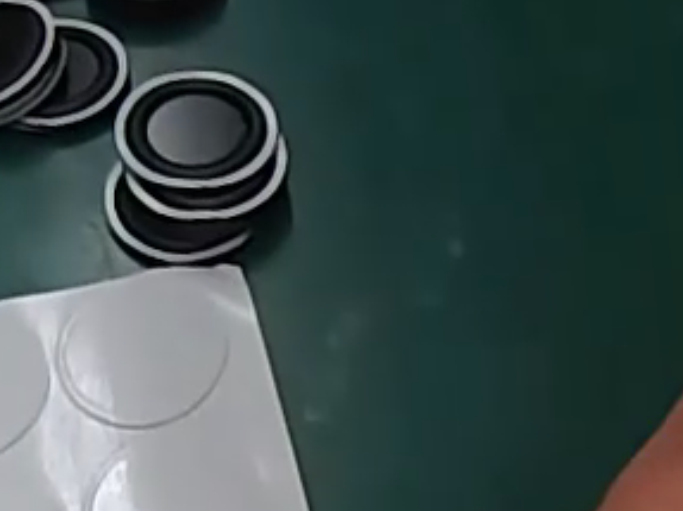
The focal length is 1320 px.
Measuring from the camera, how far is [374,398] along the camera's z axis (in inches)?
11.85

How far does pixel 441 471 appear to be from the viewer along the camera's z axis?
11.46 inches

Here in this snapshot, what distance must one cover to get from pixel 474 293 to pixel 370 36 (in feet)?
0.284

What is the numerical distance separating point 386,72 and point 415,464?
11.7 centimetres

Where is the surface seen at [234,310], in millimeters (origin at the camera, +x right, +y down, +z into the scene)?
(-25, 13, 309)

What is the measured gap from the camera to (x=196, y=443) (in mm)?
289

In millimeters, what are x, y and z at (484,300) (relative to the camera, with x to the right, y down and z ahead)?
(33, 10, 316)

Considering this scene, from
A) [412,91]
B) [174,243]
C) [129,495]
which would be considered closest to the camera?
[129,495]

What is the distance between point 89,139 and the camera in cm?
33.7

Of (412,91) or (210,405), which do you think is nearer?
(210,405)

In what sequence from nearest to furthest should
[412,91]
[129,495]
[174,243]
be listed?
[129,495]
[174,243]
[412,91]

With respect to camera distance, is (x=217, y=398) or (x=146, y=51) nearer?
(x=217, y=398)

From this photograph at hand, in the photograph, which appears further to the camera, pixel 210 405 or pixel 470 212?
pixel 470 212

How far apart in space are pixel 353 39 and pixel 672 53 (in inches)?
3.45

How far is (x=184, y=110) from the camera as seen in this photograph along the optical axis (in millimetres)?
324

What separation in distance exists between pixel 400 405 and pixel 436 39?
0.377ft

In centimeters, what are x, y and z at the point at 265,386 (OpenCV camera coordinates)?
(-1.7, 2.9, 29.8)

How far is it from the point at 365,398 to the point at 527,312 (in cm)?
4.4

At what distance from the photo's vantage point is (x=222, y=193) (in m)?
0.312

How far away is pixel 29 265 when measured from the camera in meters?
0.316

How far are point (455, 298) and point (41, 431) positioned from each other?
3.98 inches

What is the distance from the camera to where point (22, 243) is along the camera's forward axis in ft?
1.049

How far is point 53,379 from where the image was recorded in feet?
0.973
